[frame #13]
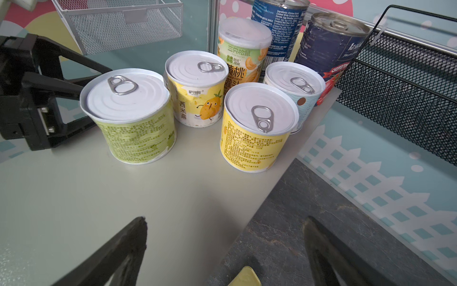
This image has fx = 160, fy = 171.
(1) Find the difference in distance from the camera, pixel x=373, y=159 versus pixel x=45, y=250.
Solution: 371 mm
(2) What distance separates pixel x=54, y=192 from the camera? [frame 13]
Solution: 147 mm
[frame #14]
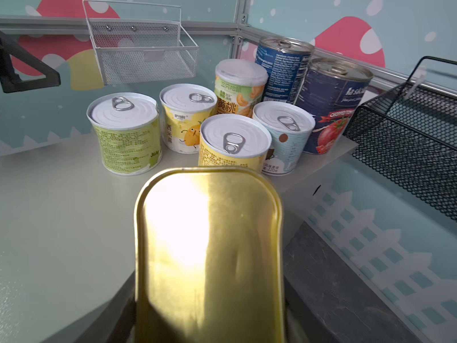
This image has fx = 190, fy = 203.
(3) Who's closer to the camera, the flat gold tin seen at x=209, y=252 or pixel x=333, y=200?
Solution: The flat gold tin seen at x=209, y=252
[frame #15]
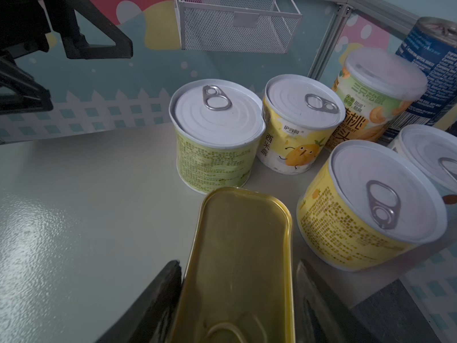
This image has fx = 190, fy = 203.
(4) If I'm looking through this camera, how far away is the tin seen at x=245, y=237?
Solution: 105 mm
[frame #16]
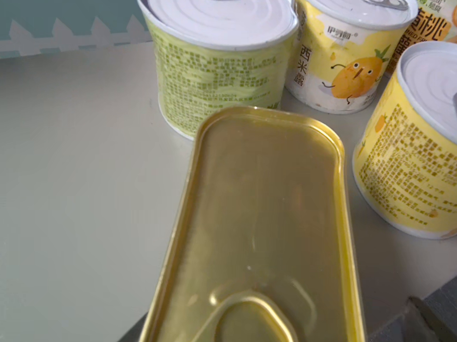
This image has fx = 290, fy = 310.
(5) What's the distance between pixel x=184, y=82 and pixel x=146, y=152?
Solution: 45 mm
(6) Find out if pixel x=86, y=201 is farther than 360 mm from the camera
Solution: No
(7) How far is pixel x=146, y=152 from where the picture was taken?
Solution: 165 mm
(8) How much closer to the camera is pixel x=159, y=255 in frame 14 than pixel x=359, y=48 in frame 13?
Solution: 147 mm
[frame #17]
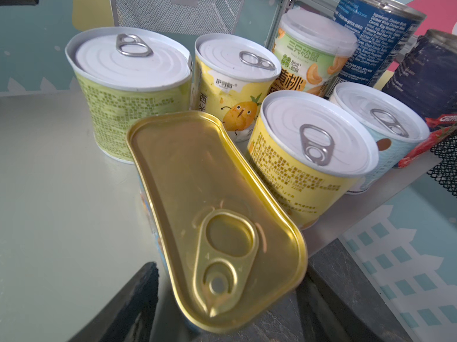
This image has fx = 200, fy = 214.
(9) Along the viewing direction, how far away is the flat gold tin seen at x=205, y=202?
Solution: 88 mm
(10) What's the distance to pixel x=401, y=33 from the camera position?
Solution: 192 mm
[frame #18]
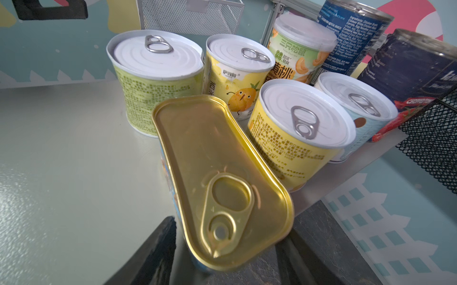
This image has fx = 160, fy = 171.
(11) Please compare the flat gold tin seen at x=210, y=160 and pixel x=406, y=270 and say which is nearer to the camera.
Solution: The flat gold tin seen at x=210, y=160
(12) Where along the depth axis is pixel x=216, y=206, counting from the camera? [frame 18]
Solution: 74 mm
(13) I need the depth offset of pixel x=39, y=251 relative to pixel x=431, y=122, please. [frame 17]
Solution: -74 mm
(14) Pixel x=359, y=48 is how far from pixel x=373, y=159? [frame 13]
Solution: 430 mm
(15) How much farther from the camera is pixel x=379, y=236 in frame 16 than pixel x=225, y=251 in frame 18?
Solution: 74 mm
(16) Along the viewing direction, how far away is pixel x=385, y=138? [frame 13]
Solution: 448 mm
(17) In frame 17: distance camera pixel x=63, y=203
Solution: 121 mm
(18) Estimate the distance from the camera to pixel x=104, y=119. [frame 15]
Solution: 625 mm
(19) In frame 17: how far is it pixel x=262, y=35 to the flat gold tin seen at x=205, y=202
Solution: 724 mm
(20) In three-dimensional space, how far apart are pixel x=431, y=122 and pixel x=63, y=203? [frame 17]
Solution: 297 mm
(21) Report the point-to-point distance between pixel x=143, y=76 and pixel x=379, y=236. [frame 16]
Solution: 167 mm
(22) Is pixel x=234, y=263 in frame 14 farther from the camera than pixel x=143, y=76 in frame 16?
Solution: No
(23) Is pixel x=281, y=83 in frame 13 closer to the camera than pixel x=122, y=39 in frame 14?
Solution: Yes
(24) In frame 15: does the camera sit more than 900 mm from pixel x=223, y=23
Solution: No
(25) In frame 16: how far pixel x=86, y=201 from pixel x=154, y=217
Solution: 31 mm
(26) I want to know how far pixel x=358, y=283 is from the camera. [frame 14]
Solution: 562 mm
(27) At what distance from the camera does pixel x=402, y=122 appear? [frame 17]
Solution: 155 mm
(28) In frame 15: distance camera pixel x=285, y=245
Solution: 105 mm
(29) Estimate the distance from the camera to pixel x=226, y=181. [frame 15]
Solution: 161 mm
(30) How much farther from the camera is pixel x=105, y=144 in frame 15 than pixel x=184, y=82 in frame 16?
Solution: 56 mm
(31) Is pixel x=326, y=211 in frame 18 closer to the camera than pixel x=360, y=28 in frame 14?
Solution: No
